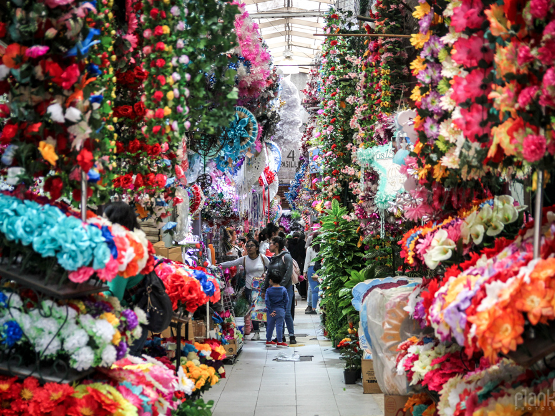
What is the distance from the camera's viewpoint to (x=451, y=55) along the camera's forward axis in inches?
91.2

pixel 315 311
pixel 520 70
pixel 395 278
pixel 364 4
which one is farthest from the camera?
pixel 315 311

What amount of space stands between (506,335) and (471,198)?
1273mm

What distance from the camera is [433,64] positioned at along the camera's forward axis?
101 inches

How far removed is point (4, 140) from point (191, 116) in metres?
0.94

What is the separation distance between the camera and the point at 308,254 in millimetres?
11157

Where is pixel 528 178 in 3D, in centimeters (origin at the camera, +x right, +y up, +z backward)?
(89, 11, -206)

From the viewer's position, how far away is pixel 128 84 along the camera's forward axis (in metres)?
3.33

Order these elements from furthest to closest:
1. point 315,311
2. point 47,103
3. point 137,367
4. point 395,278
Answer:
1. point 315,311
2. point 395,278
3. point 137,367
4. point 47,103

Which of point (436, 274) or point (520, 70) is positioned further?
point (436, 274)

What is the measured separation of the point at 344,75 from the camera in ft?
22.7

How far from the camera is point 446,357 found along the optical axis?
2717 millimetres

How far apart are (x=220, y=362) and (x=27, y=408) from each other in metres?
2.10

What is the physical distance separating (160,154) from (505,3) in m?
2.11

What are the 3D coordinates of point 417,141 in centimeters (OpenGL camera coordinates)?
(66, 31, -271)

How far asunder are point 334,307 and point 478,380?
5123mm

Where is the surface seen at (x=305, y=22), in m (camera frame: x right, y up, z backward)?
(0.72, 4.73, -14.73)

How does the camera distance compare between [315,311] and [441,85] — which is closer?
[441,85]

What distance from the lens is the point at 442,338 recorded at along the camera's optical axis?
2.02m

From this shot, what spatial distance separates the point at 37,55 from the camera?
6.62 ft

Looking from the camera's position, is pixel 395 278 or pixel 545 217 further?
pixel 395 278

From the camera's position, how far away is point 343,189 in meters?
7.84

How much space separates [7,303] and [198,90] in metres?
1.29
